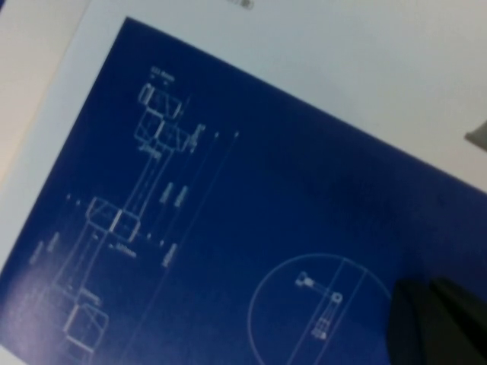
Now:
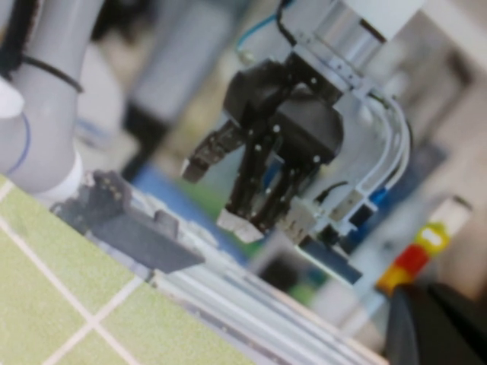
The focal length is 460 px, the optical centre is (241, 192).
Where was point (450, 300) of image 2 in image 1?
on the gripper
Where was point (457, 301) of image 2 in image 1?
on the gripper
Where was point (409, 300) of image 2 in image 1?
on the gripper
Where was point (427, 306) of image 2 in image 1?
on the gripper
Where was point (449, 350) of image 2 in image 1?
on the gripper
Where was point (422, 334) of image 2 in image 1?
on the gripper
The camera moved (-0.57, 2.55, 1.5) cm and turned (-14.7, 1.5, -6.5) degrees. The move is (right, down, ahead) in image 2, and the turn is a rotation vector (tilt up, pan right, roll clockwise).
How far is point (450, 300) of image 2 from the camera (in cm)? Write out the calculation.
Match in image 1: it moves with the camera, so can't triangulate
Depth by eye: about 10.3 cm
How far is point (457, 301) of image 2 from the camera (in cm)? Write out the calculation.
Match in image 1: it moves with the camera, so can't triangulate
Depth by eye: about 10.3 cm
